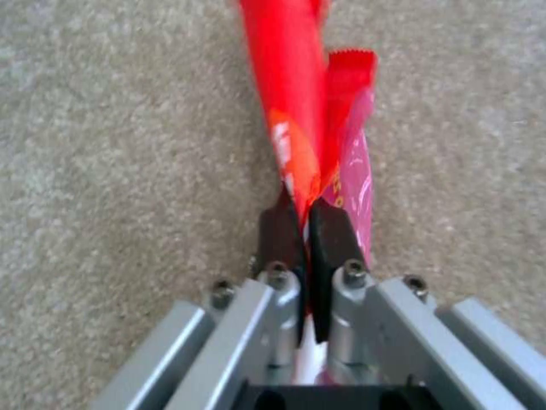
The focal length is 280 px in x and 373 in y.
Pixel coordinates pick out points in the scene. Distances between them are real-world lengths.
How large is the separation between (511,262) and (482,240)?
0.063 feet

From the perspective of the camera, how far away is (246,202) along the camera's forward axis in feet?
0.55

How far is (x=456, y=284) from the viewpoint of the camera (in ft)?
0.53

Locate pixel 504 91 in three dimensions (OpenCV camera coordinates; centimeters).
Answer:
(17.1, -6.2, 20.3)

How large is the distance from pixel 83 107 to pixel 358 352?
19.7cm

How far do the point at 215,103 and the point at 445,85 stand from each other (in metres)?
0.17

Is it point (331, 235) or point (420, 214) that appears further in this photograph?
point (420, 214)

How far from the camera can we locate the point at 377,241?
0.17 meters

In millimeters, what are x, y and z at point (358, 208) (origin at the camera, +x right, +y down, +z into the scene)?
(45, 2, 147)

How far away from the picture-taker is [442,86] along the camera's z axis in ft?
0.66

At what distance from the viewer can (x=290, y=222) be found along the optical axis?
113 mm

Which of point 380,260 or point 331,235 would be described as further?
point 380,260

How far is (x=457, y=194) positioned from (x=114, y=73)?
23.9 cm

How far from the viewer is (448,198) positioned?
0.18 metres

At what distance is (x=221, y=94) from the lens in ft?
0.61

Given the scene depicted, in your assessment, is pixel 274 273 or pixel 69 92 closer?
pixel 274 273

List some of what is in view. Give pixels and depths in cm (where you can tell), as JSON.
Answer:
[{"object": "long red wrapper", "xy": [295, 113], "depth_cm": 11.9}, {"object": "carpet", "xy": [114, 170]}]

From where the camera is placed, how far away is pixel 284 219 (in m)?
0.11
